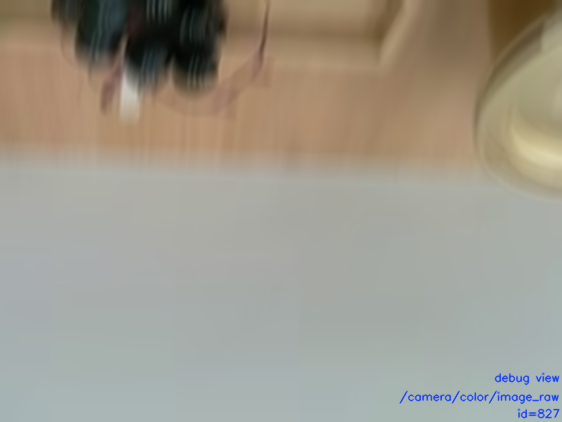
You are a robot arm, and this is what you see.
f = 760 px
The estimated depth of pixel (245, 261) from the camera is forty-nine centimetres.
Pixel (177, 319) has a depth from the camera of forty-six centimetres.
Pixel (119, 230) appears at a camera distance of forty-eight centimetres.
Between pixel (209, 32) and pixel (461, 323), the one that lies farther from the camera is pixel (461, 323).
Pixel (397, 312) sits forty-nine centimetres from the camera.
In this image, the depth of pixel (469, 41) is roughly forty-two centimetres.
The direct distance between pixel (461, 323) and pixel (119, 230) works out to twenty-two centimetres.
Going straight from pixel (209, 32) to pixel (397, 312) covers twenty-four centimetres.
